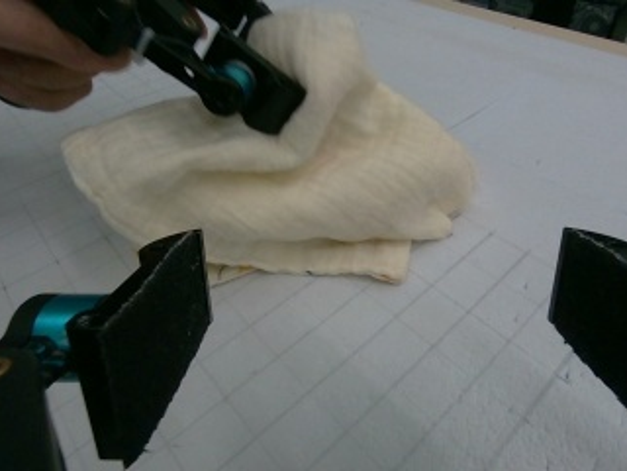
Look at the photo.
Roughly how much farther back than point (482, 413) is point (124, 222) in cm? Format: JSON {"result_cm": 3.6}
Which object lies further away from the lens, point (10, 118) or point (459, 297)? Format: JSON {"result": "point (10, 118)"}
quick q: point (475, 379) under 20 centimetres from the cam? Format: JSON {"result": true}
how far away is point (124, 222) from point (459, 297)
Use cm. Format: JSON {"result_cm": 14.6}
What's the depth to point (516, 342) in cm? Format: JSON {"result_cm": 16.5}
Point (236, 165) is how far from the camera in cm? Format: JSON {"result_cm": 17.2}
